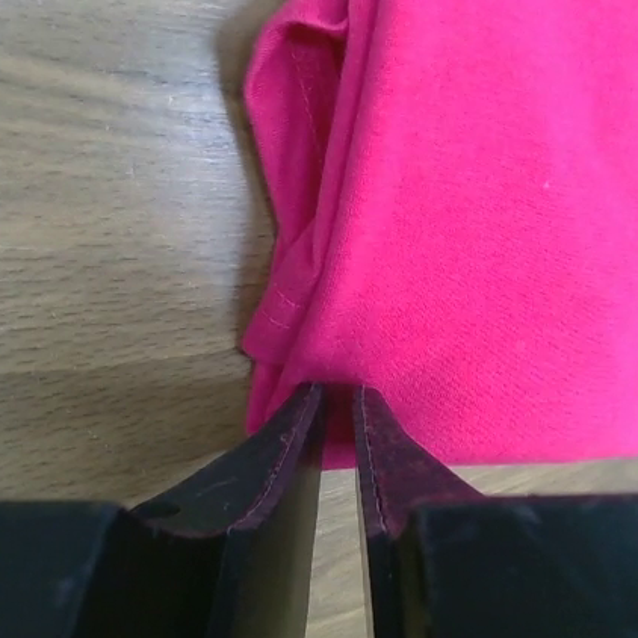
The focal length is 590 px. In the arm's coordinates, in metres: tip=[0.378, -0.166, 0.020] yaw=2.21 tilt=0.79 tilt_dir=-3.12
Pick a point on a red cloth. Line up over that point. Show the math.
Red cloth: pixel (552, 173)
Spot straight below the gripper: (336, 396)
Gap right in the picture: about 0.054 m
Gap up in the picture: about 0.054 m
Picture right, in the arm's axes = (cos(yaw), sin(yaw)) = (cos(2.21), sin(2.21)) = (-0.597, 0.803)
Picture up, in the arm's axes = (-sin(yaw), cos(yaw)) = (-0.803, -0.597)
Move = gap right * picture right + gap up * picture up = 0.054 * (-0.597, 0.803) + 0.054 * (-0.803, -0.597) = (-0.076, 0.011) m
Target = tip + move = (0.378, -0.166) + (-0.076, 0.011) = (0.302, -0.155) m
Distance to move = sqrt((-0.076)^2 + 0.011^2) = 0.077 m
Lined up before the move (within 0.02 m)? 0.077 >= 0.02, so no
